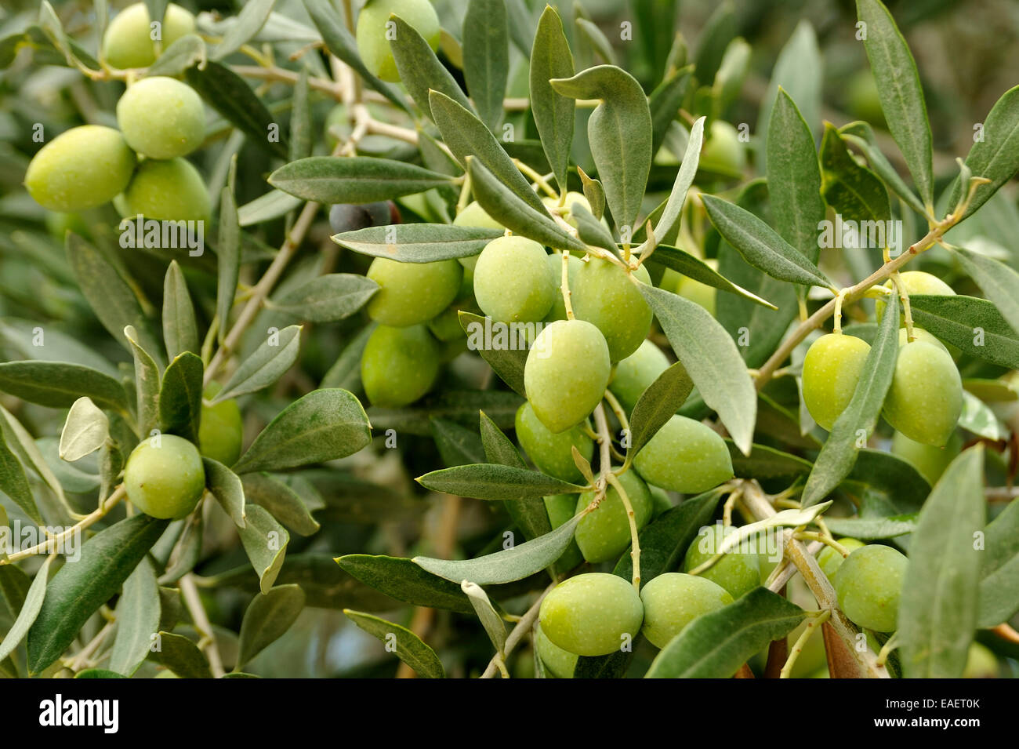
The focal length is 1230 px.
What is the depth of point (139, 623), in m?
0.299
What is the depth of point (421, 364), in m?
0.339
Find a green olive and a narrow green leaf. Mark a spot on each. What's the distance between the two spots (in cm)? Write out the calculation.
Green olive: pixel (567, 373), depth: about 25.6 cm
Narrow green leaf: pixel (944, 575), depth: about 22.4 cm
Gap in the image plane: about 7.7 cm
Depth gap = 25.6 - 22.4 = 3.2 cm
Total distance = sqrt(gap in the image plane^2 + depth gap^2) = sqrt(7.7^2 + 3.2^2) = 8.3 cm
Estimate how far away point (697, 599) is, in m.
0.271
